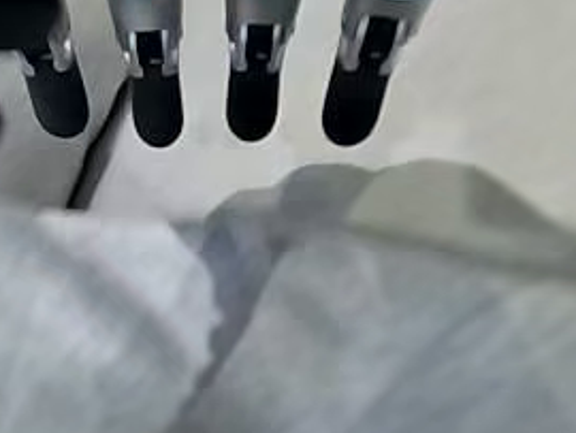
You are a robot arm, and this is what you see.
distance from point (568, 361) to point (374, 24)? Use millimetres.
96 mm
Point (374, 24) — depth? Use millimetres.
142 mm
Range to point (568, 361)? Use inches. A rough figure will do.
7 in
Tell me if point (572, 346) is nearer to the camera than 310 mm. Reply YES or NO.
YES
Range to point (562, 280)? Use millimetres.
192 mm
